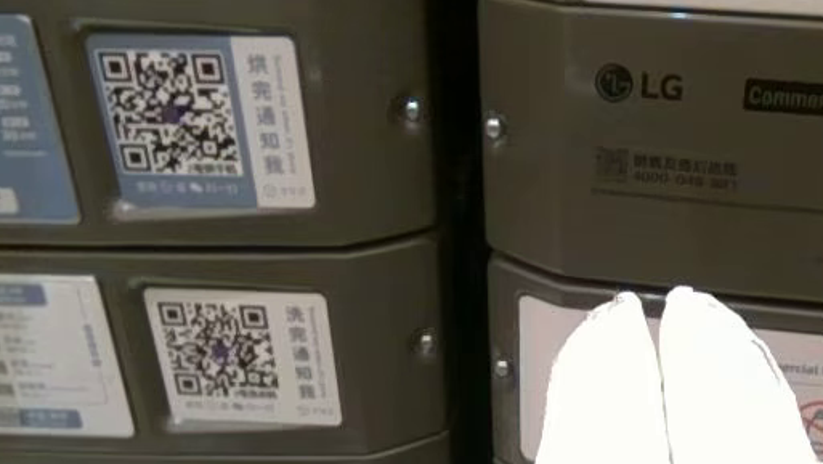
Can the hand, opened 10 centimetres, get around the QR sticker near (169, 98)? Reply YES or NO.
YES
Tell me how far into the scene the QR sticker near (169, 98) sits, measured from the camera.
about 50.1 centimetres
